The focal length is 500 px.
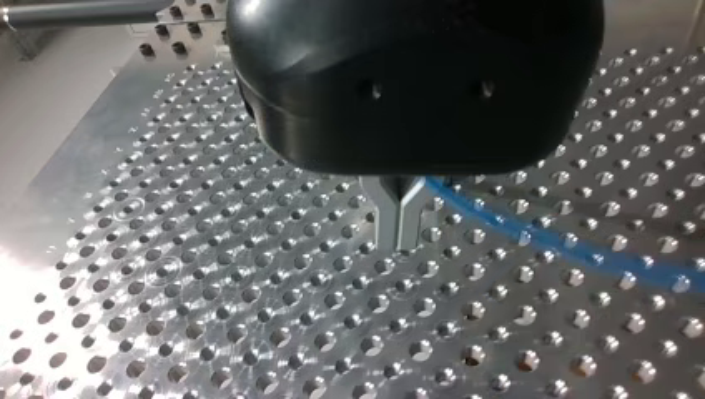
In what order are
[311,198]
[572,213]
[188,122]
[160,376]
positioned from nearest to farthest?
1. [160,376]
2. [572,213]
3. [311,198]
4. [188,122]

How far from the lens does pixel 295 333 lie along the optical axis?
0.218 meters

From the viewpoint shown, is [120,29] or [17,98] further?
[120,29]

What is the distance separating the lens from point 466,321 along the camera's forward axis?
0.688 feet

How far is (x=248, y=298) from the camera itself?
23.5 cm

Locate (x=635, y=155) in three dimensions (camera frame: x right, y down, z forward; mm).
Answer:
(140, -30, 256)

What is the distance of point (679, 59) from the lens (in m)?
0.300

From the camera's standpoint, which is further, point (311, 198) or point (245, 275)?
point (311, 198)

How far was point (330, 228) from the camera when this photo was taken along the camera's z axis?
255 mm

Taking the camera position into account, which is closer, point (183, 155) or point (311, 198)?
point (311, 198)

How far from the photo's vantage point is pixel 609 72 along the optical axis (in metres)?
0.301

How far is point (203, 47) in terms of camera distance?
0.398 m

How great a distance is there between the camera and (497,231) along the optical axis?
23.7 centimetres

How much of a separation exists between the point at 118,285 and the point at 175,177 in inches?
2.96

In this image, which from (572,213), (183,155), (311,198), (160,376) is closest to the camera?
(160,376)

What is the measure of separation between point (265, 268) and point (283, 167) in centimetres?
7.1

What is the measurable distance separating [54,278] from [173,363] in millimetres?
94

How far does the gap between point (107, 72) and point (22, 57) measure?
0.466 m

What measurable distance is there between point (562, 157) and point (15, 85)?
2.160m

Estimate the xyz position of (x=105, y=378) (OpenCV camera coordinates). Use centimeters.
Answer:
(-10.9, 7.0, 21.8)

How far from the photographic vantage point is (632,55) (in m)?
0.308

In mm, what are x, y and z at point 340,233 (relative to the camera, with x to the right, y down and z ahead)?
(-9, 9, 252)

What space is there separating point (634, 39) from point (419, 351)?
251 mm
